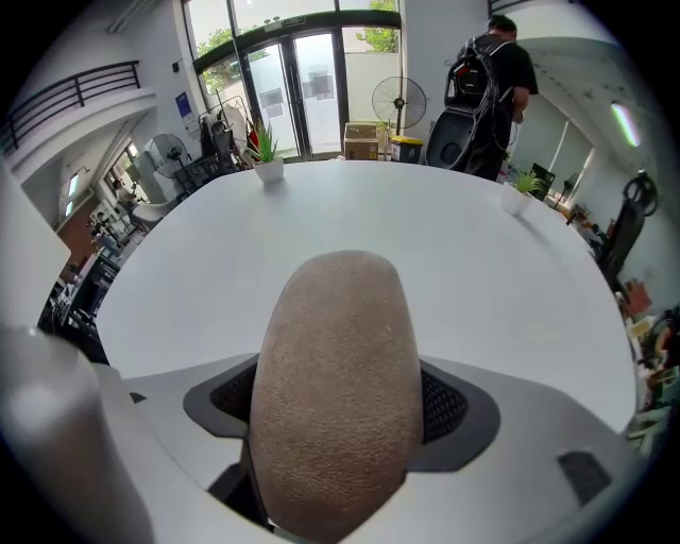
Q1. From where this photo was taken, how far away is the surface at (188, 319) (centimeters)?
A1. Around 16 cm.

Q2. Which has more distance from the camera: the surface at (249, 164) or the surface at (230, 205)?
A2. The surface at (249, 164).

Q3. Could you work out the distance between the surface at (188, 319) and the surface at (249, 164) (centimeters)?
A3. Around 320 cm.

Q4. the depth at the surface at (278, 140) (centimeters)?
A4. Around 241 cm.

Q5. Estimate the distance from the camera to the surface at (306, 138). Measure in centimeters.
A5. Around 234 cm.

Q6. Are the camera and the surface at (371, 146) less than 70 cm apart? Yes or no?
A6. No.

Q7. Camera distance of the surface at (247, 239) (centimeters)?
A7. Around 23 cm.

